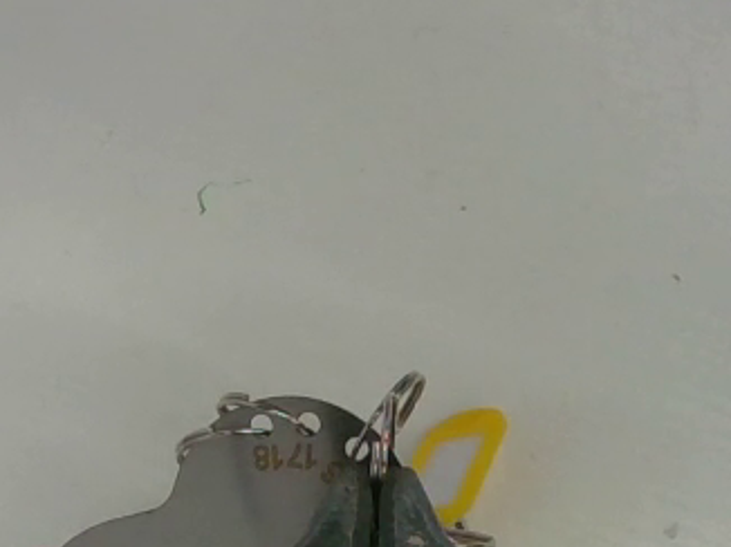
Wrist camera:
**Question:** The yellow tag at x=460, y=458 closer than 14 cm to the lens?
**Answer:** no

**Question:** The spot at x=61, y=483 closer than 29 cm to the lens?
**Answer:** yes

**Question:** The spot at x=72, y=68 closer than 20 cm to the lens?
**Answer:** no

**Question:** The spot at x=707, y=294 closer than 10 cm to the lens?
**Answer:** no

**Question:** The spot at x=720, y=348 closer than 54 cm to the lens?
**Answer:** yes

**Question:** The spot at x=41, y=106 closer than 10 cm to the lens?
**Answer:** no

